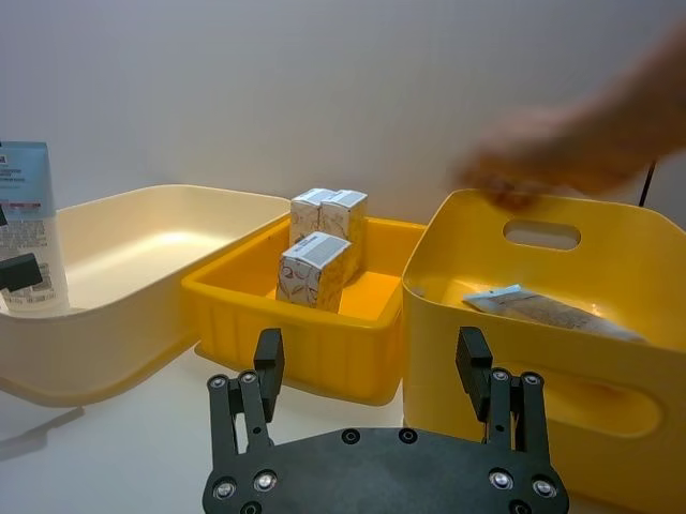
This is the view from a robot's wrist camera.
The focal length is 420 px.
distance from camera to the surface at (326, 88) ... 50.2 cm.
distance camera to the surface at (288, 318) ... 31.1 cm.
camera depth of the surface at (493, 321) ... 20.3 cm.
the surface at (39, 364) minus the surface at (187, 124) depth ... -29.2 cm.
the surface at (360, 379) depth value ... 31.9 cm.
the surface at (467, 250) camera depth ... 48.3 cm.
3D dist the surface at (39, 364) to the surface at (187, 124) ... 39.3 cm.
